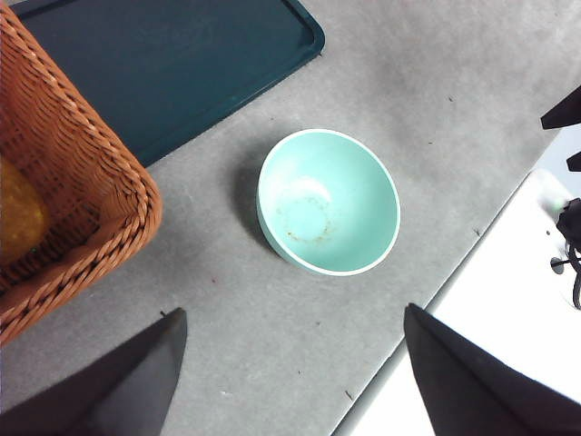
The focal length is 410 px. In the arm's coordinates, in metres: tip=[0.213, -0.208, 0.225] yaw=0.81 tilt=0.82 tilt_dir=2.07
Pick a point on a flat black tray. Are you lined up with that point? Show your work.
Flat black tray: at (181, 64)
Going straight down, the gripper lands at: (213, 367)
Offset right in the image ≈ -0.050 m
Offset up in the image ≈ 0.249 m
Image right, in the arm's axes = (cos(yaw), sin(yaw)) = (cos(0.81), sin(0.81)) = (0.689, 0.724)
Image up, in the arm's axes = (-sin(yaw), cos(yaw)) = (-0.724, 0.689)
Move = offset right × image right + offset up × image up = -0.050 × (0.689, 0.724) + 0.249 × (-0.724, 0.689) = (-0.215, 0.135) m
Target = tip + move = (0.213, -0.208) + (-0.215, 0.135) = (-0.002, -0.073) m
Distance to move = √((-0.215)² + 0.135²) = 0.254 m
Lined up (within 0.02 m)? 0.254 ≥ 0.02, so no
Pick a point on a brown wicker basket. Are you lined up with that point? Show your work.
Brown wicker basket: at (73, 200)
Going straight down, the gripper lands at: (213, 367)
Offset right in the image ≈ -0.109 m
Offset up in the image ≈ 0.109 m
Image right, in the arm's axes = (cos(yaw), sin(yaw)) = (cos(0.81), sin(0.81)) = (0.689, 0.724)
Image up, in the arm's axes = (-sin(yaw), cos(yaw)) = (-0.724, 0.689)
Move = offset right × image right + offset up × image up = -0.109 × (0.689, 0.724) + 0.109 × (-0.724, 0.689) = (-0.154, -0.004) m
Target = tip + move = (0.213, -0.208) + (-0.154, -0.004) = (0.059, -0.212) m
Distance to move = √((-0.154)² + (-0.004)²) = 0.154 m
Lined up (within 0.02 m)? 0.154 ≥ 0.02, so no
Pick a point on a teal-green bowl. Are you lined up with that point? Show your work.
Teal-green bowl: at (329, 203)
Going straight down, the gripper lands at: (213, 367)
Offset right in the image ≈ 0.093 m
Offset up in the image ≈ 0.143 m
Image right, in the arm's axes = (cos(yaw), sin(yaw)) = (cos(0.81), sin(0.81)) = (0.689, 0.724)
Image up, in the arm's axes = (-sin(yaw), cos(yaw)) = (-0.724, 0.689)
Move = offset right × image right + offset up × image up = 0.093 × (0.689, 0.724) + 0.143 × (-0.724, 0.689) = (-0.039, 0.166) m
Target = tip + move = (0.213, -0.208) + (-0.039, 0.166) = (0.174, -0.042) m
Distance to move = √((-0.039)² + 0.166²) = 0.171 m
Lined up (within 0.02 m)? 0.171 ≥ 0.02, so no
